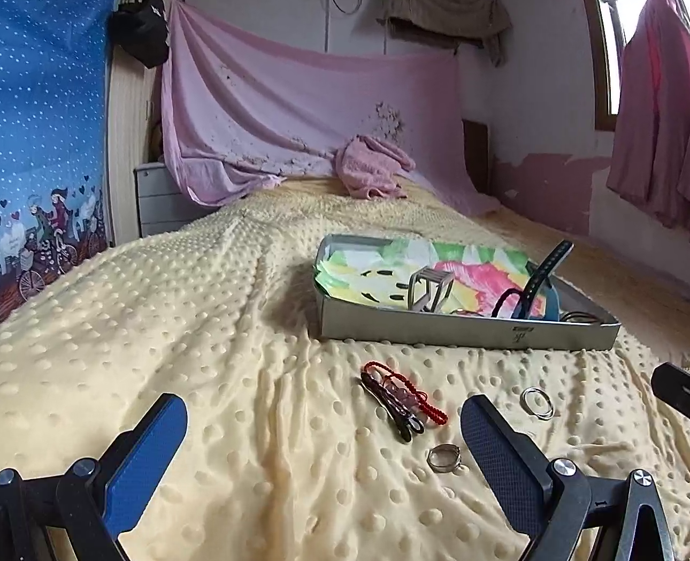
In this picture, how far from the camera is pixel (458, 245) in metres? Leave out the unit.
0.492
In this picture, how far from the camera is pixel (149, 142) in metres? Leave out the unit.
1.298
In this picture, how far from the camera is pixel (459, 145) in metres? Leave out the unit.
1.728
